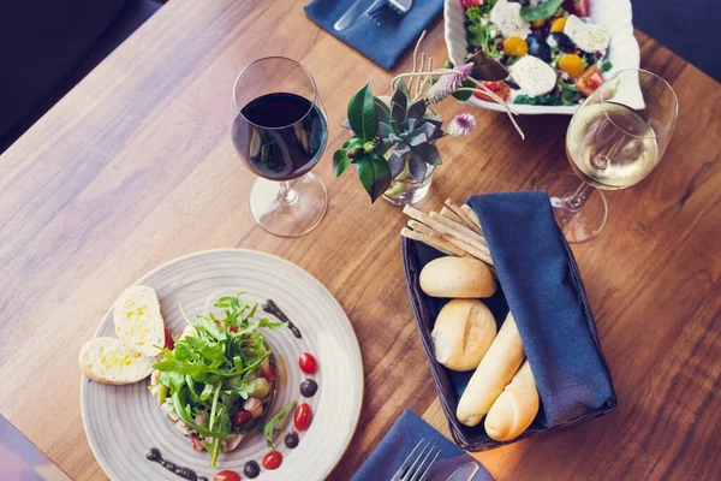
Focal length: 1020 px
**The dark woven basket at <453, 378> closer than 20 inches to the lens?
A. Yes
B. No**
B

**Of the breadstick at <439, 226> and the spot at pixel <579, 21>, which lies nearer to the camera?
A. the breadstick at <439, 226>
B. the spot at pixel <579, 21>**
A

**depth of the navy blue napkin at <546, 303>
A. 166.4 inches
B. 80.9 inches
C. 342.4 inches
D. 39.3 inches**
D

